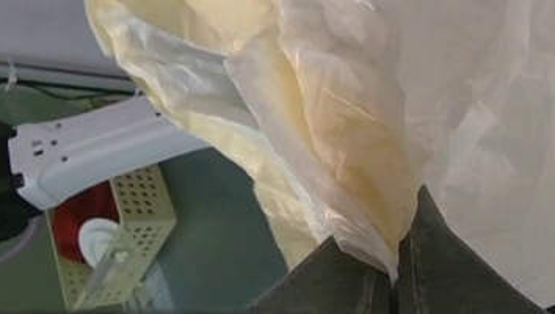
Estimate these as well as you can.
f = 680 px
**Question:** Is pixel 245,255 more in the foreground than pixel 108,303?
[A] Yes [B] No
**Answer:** [A] Yes

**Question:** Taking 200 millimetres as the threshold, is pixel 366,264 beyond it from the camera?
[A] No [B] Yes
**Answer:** [A] No

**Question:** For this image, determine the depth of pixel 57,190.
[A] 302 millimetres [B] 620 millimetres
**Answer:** [B] 620 millimetres

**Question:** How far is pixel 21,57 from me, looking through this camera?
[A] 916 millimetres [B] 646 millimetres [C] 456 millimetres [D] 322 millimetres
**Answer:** [A] 916 millimetres

